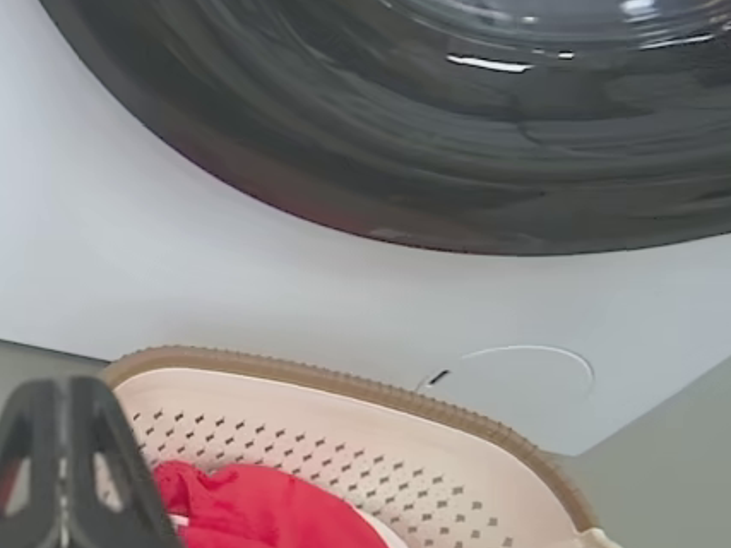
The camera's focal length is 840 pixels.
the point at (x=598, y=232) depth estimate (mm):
489
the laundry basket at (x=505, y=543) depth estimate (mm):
565
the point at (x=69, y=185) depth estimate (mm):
433
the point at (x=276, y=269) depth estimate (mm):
510
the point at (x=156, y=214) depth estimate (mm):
463
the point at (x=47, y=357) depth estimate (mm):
552
